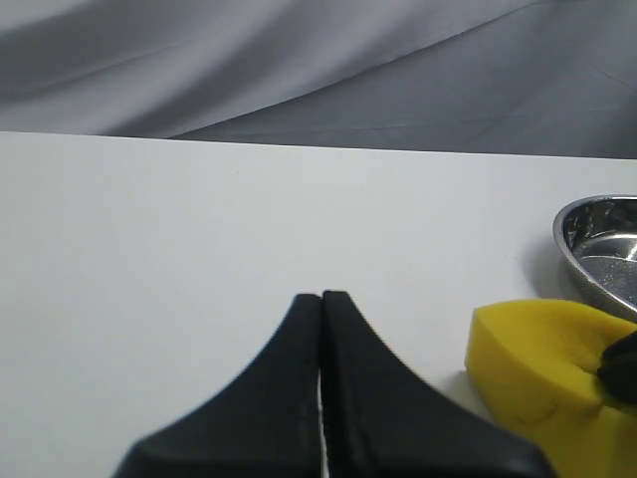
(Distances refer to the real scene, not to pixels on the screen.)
The distance separating point (60, 346) and point (407, 83) is roughly 90.5 centimetres.
The straight-line distance between point (62, 194) and point (98, 398) is 26.7 centimetres.
The distance from the camera to point (598, 337) is 26.5 centimetres.
